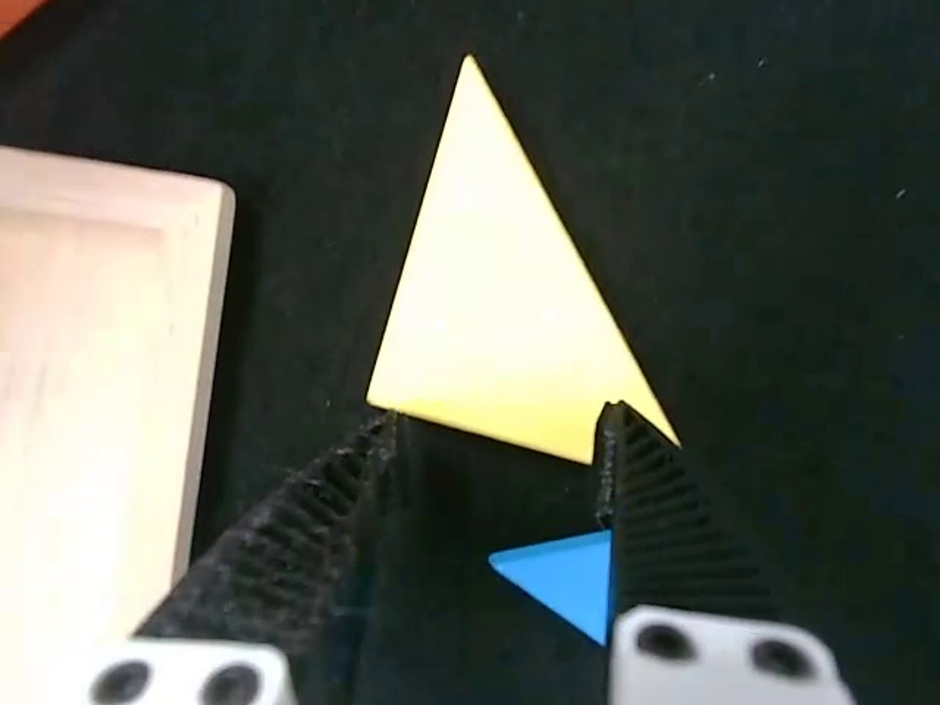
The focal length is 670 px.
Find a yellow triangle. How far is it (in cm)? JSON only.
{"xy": [507, 294], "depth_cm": 13.6}
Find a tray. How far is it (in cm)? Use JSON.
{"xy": [88, 369], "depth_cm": 13.2}
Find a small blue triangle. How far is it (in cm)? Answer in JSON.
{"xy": [566, 580], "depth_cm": 13.4}
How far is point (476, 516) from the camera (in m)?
0.138
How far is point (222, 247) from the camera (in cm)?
13.3
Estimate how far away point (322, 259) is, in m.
0.136
